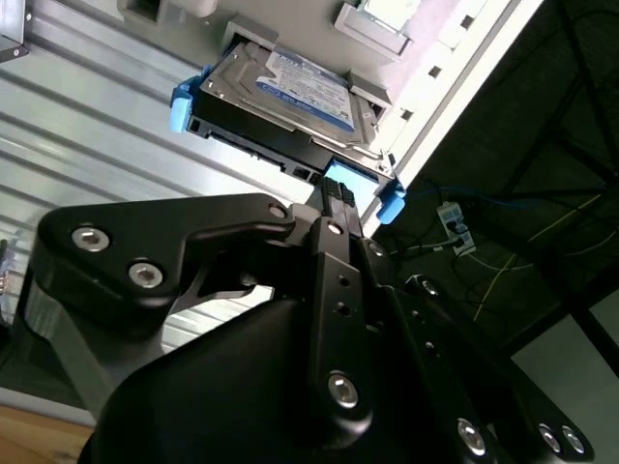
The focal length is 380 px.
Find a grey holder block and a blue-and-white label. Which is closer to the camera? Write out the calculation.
Grey holder block: at (355, 23), depth ≈ 27.1 cm
Blue-and-white label: at (306, 86), depth ≈ 23.3 cm
Compare the depths: 23.3 < 27.1
Closer to the camera: blue-and-white label
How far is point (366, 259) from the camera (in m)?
0.12
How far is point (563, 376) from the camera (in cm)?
147.5
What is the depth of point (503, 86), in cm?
108.8
